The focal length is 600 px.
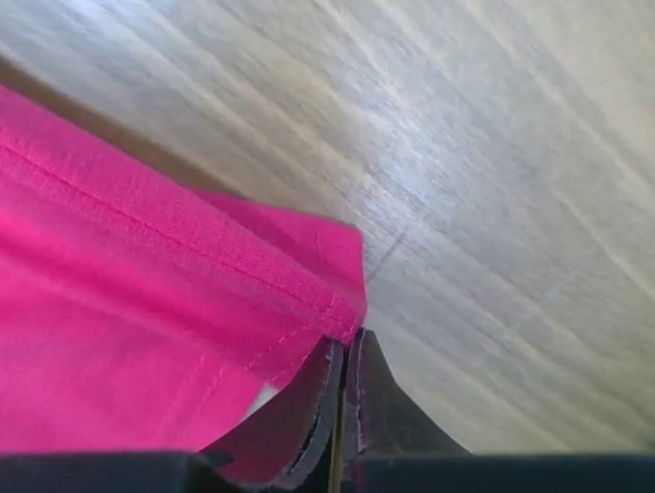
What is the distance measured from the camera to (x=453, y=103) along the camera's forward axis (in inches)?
6.22

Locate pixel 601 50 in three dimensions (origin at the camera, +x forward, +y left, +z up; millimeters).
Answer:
(158, -75, 53)

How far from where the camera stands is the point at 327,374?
110 millimetres

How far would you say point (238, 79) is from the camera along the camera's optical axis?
0.497ft

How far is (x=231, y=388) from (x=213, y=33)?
0.304ft

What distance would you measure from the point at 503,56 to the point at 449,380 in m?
0.095

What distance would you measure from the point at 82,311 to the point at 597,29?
0.155 meters

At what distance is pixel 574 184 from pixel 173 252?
0.112m

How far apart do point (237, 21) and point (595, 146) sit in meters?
0.103

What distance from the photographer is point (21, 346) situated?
0.518 feet

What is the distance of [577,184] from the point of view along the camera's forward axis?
168 millimetres

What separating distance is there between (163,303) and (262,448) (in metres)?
0.085

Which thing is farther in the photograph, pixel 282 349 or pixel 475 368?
pixel 475 368

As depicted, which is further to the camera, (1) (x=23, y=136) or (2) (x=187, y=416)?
(2) (x=187, y=416)

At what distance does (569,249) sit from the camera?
17.3 centimetres

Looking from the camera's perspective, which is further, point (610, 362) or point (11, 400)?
point (610, 362)

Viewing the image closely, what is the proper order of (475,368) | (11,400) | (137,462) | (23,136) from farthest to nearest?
(475,368), (11,400), (23,136), (137,462)

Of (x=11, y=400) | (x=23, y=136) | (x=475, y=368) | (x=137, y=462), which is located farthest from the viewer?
(x=475, y=368)

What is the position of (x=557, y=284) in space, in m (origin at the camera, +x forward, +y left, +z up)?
(0.176, -0.070, -0.011)

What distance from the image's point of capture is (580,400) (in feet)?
0.617

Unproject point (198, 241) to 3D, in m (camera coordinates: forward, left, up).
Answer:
(0.148, 0.031, 0.001)

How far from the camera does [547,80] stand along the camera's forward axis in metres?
0.159

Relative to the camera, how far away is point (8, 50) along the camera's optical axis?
145 mm
